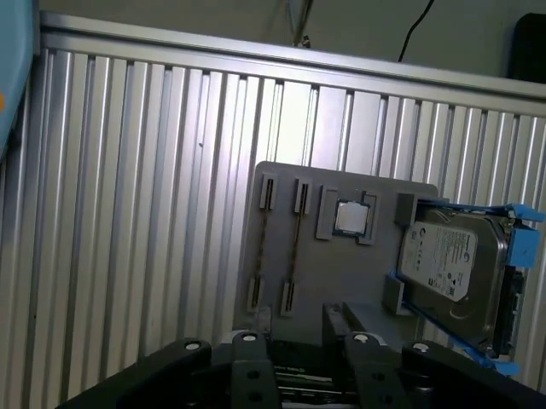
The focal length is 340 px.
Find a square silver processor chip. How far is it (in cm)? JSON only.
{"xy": [351, 216], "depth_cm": 36.0}
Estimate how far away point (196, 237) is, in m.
0.369
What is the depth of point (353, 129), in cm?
37.3
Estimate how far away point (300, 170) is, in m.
0.365
